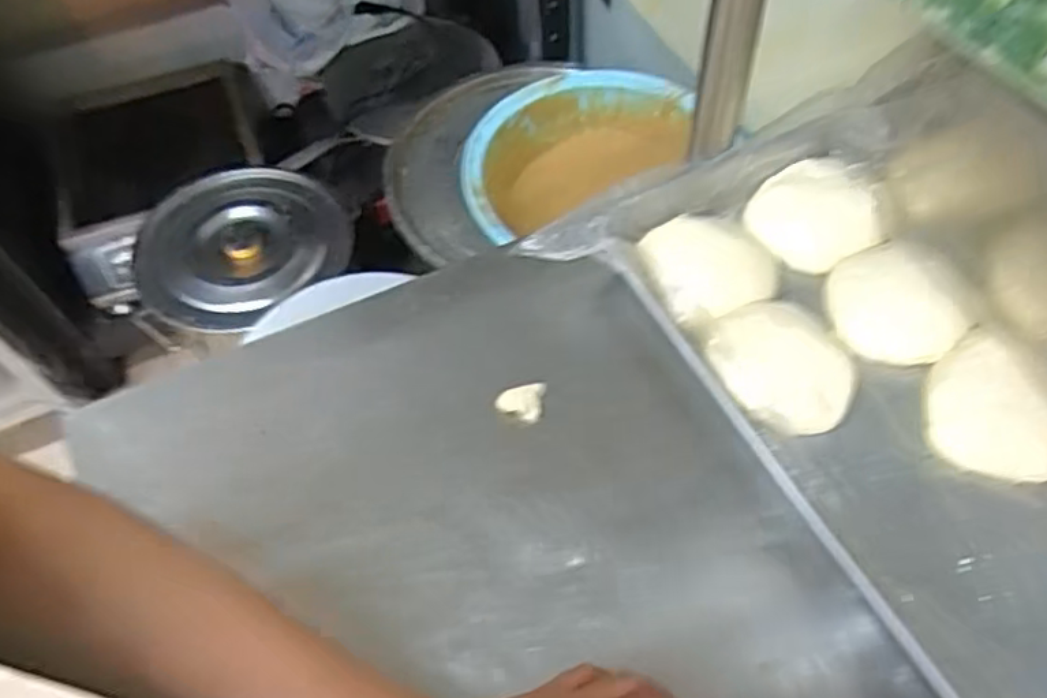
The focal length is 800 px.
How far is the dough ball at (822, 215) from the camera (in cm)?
65.7
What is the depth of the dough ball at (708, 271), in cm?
61.2
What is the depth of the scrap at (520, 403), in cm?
57.0
